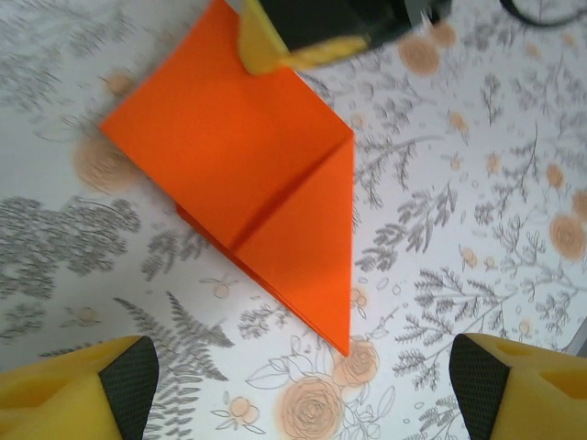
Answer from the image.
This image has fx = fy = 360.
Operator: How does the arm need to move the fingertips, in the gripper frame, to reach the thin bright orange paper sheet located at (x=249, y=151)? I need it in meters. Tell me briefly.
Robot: I'd say 0.027 meters left, 0.021 meters up and 0.120 meters forward.
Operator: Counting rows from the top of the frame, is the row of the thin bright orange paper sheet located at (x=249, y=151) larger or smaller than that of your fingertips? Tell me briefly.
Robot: The row number is smaller for the thin bright orange paper sheet located at (x=249, y=151).
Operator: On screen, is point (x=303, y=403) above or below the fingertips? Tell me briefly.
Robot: Point (x=303, y=403) appears below the fingertips in the shot.
